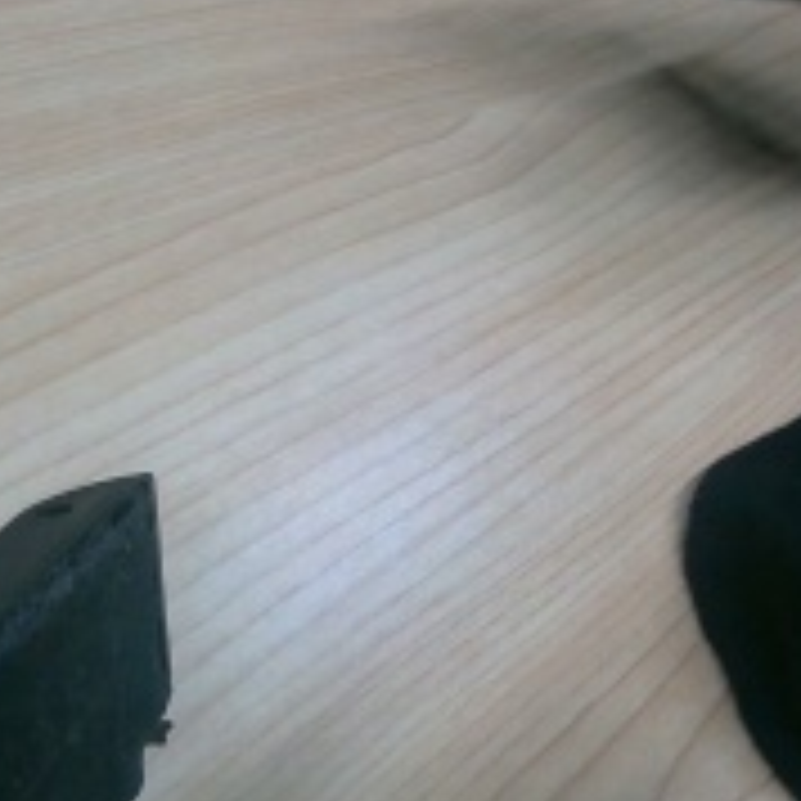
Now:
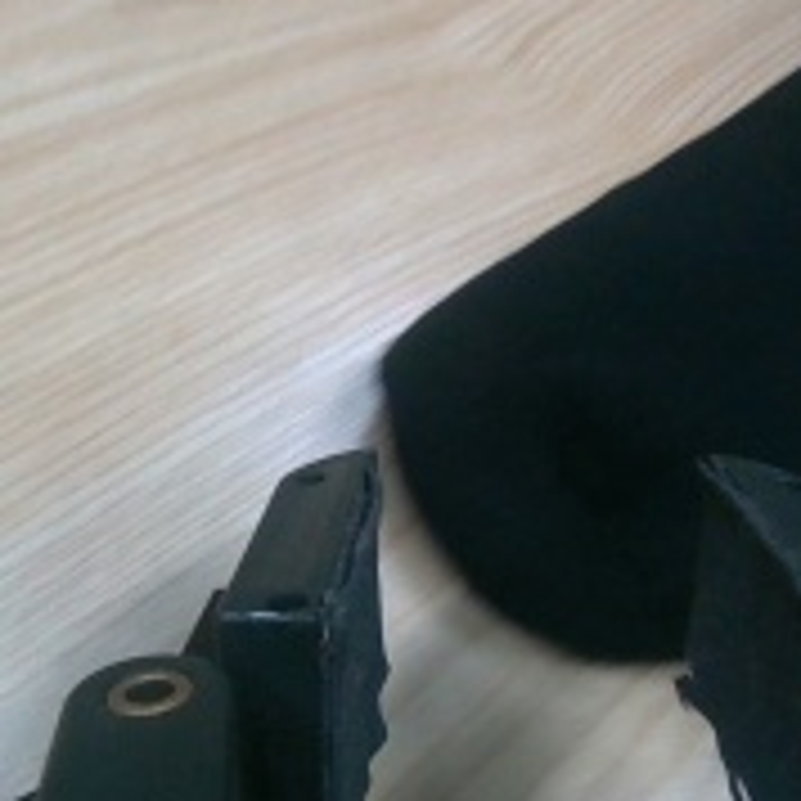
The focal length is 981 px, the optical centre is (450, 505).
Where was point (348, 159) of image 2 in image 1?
[262, 31]
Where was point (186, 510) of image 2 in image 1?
[115, 203]
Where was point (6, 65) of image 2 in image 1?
out of view
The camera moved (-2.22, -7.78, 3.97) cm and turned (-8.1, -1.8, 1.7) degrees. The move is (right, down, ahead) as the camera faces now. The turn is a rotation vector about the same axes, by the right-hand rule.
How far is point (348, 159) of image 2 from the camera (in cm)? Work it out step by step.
Same point in image 1: (262, 31)
Lens distortion: small
With the camera's turn undone = (262, 31) rotated by (8.1, 1.8, -1.7) degrees = (262, -144)
Parallax in y = -144 − 159 = -303 px
Pixels from centre = -144 − 505 = -649 px
Depth = (focal length × move down − pixels from centre × move ahead) ÷ parallax = (981 × (-7.78) − (-649) × 3.97) ÷ (-303) = (-7632.18 − (-2576.53)) ÷ (-303) = -5055.65 ÷ (-303) = 16.7 cm
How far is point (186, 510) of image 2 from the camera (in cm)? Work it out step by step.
Same point in image 1: (115, 203)
Lens distortion: small
With the camera's turn undone = (115, 203) rotated by (8.1, 1.8, -1.7) degrees = (120, 58)
Parallax in y = 58 − 510 = -452 px
Pixels from centre = 58 − 505 = -447 px
Depth = (focal length × move down − pixels from centre × move ahead) ÷ parallax = (981 × (-7.78) − (-447) × 3.97) ÷ (-452) = (-7632.18 − (-1774.59)) ÷ (-452) = -5857.59 ÷ (-452) = 13.0 cm
